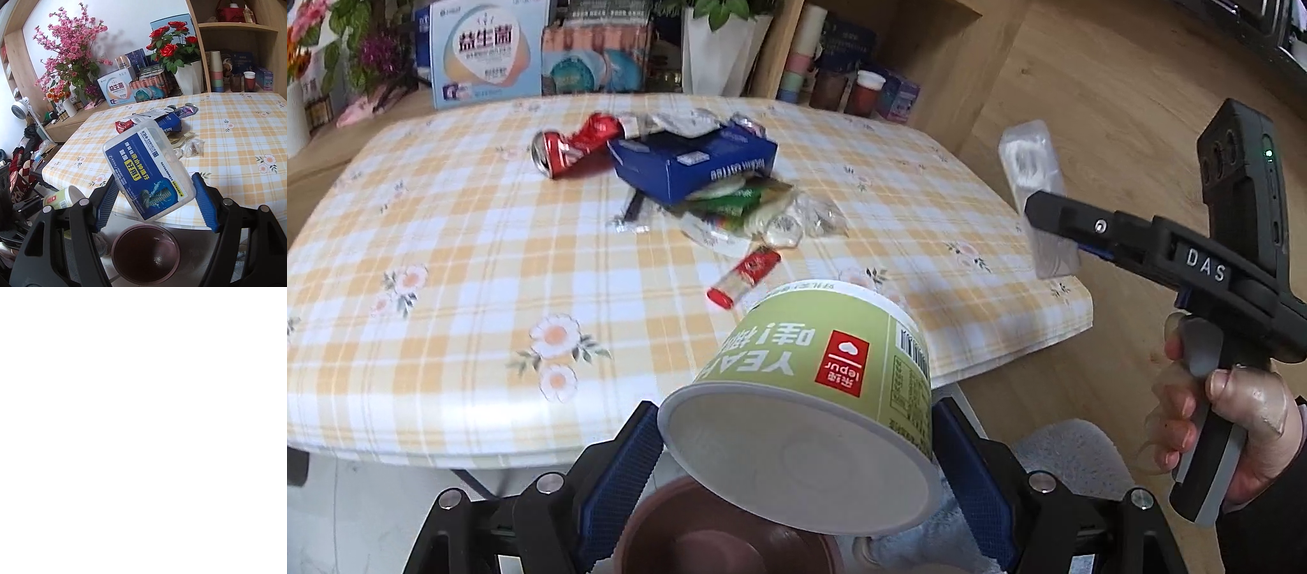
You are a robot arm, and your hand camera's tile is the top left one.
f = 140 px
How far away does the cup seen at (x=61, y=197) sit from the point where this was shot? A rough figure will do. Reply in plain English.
In camera coordinates, the cup seen at (x=61, y=197) has a depth of 16 cm.
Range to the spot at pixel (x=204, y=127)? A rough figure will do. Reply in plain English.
From where the picture was taken, the spot at pixel (x=204, y=127) is about 41 cm away.
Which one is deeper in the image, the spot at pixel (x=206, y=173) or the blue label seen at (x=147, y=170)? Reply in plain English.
Out of the blue label seen at (x=147, y=170) and the spot at pixel (x=206, y=173), the one further from the camera is the spot at pixel (x=206, y=173).
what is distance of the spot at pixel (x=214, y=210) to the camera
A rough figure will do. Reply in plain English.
The camera is separated from the spot at pixel (x=214, y=210) by 7 cm.
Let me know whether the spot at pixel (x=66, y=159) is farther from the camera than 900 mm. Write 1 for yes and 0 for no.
0
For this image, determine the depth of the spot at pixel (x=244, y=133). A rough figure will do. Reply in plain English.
The distance from the camera to the spot at pixel (x=244, y=133) is 33 cm.
